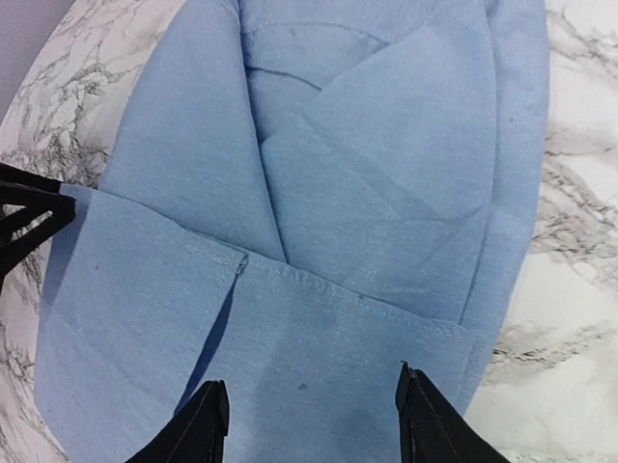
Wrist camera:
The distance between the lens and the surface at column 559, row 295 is 11.8 cm.
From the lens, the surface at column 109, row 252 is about 17.0 cm away.
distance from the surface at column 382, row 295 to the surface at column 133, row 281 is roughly 12.5 cm
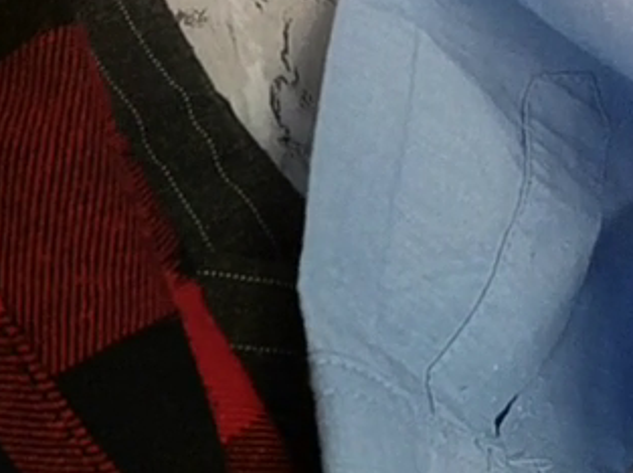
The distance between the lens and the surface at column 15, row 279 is 7.5 cm.
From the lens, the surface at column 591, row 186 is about 16.2 cm away.
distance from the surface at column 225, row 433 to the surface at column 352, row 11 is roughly 10.2 cm
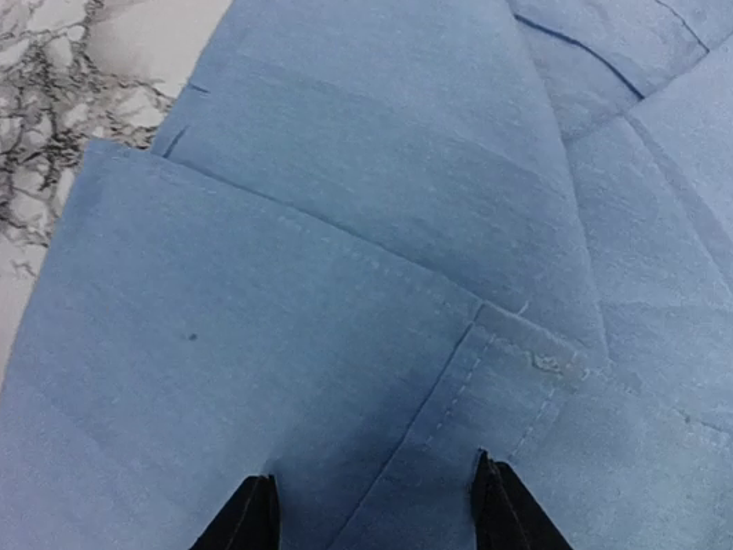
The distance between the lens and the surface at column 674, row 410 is 11.1 cm.
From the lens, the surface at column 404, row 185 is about 12.3 cm away.
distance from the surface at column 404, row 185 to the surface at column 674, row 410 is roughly 9.9 cm
